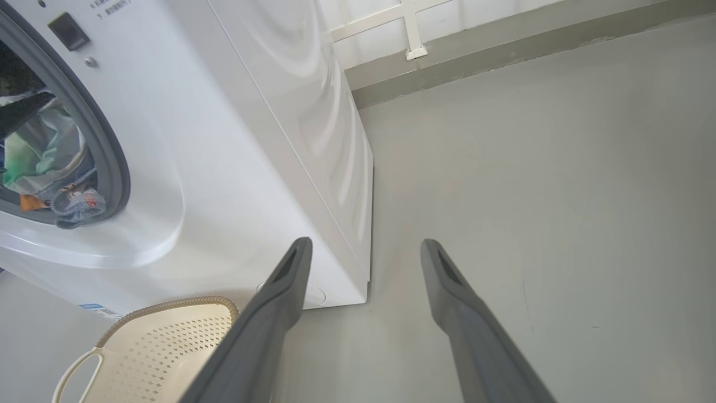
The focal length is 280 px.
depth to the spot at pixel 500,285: 371 mm
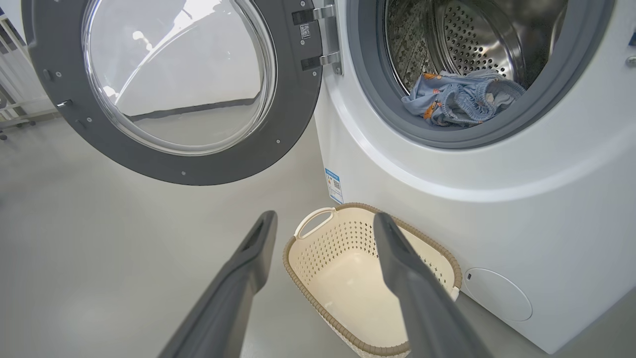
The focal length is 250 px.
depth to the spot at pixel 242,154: 473 mm
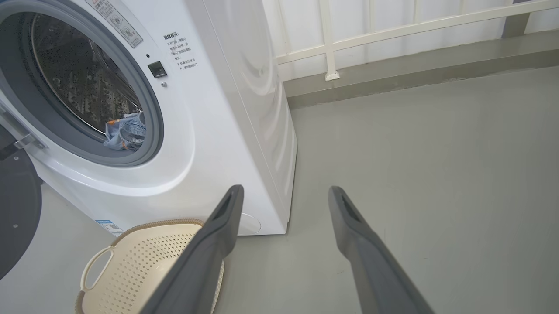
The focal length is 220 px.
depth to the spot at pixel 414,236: 432 mm
